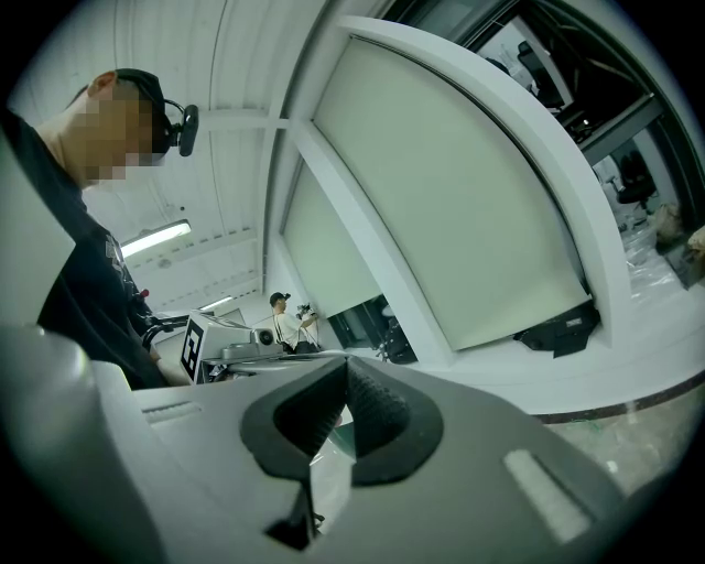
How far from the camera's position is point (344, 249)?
1374mm

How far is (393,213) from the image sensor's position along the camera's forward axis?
2.888 ft

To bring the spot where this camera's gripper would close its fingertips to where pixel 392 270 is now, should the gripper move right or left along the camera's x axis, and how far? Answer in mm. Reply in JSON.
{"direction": "right", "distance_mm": 223}

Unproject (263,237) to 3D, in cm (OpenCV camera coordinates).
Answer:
(-143.1, -65.6, 248.4)

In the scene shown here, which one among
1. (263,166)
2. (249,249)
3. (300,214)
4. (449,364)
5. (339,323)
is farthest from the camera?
(249,249)

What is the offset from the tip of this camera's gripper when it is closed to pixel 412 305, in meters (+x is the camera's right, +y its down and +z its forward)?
(0.327, 0.095, 0.741)

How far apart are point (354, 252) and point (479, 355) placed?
1072mm

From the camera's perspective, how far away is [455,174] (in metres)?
0.581

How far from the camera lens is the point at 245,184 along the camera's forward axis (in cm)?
160.3

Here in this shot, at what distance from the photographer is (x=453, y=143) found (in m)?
0.531

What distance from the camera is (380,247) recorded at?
2.901 ft

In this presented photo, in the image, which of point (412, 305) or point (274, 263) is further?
point (274, 263)

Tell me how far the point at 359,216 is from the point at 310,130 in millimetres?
862

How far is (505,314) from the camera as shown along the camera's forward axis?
58.7 cm

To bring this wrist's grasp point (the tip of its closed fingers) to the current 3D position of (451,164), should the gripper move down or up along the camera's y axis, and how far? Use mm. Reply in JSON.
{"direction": "up", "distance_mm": 542}

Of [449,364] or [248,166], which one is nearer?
[449,364]

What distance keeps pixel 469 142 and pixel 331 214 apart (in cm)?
108.9

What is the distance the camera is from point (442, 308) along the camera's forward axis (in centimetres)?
82.8

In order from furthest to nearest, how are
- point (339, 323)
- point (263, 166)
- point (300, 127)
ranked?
point (339, 323) > point (263, 166) > point (300, 127)

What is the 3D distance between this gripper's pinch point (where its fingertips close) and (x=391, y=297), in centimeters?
87.6

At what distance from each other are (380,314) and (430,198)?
1274mm

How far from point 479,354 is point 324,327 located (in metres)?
1.860

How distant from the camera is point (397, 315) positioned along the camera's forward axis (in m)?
0.959

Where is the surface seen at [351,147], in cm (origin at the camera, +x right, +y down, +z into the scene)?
(-0.1, -84.4, 91.5)

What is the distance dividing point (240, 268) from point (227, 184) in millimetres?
2256

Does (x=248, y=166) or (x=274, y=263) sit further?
(x=274, y=263)

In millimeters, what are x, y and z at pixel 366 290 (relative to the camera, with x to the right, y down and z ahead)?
(113, 100, 1324)
